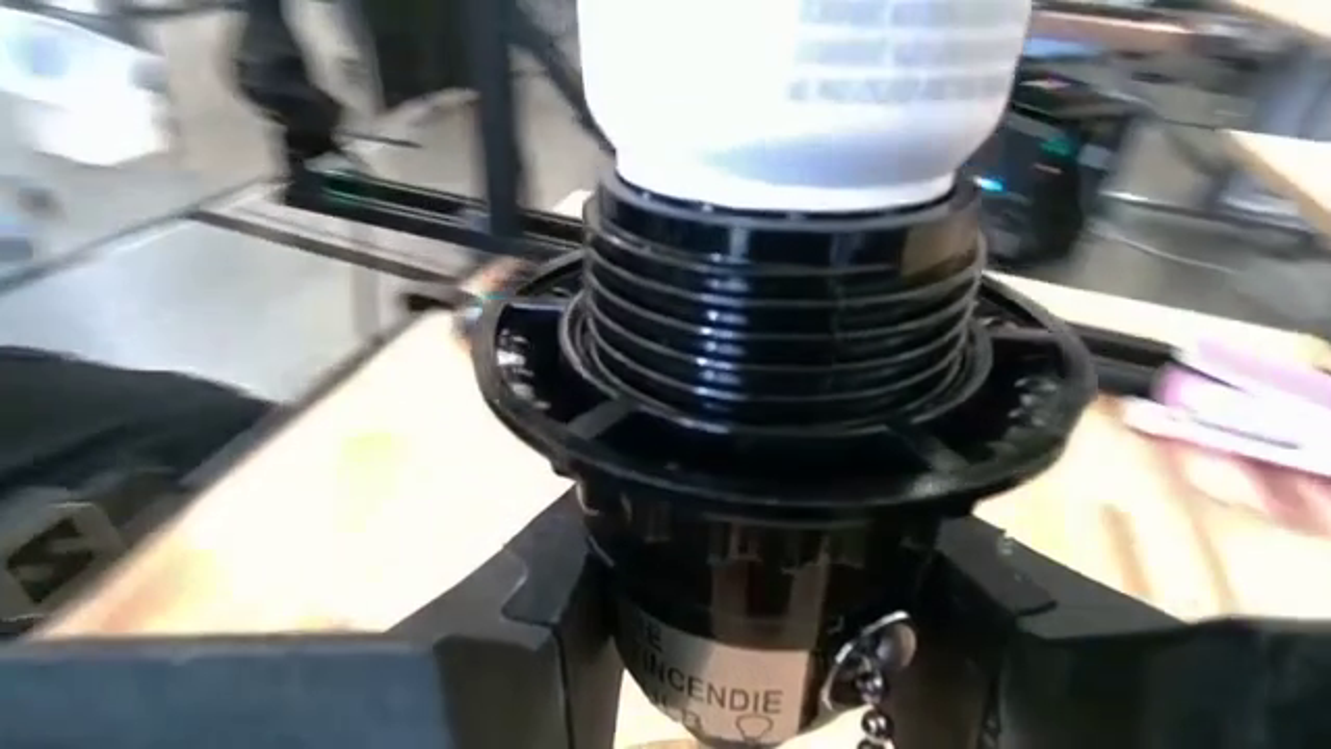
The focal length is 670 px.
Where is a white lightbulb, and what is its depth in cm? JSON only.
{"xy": [778, 105], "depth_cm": 5.4}
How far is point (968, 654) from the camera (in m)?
0.063
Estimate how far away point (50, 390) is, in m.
0.476
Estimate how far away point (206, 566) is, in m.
0.359
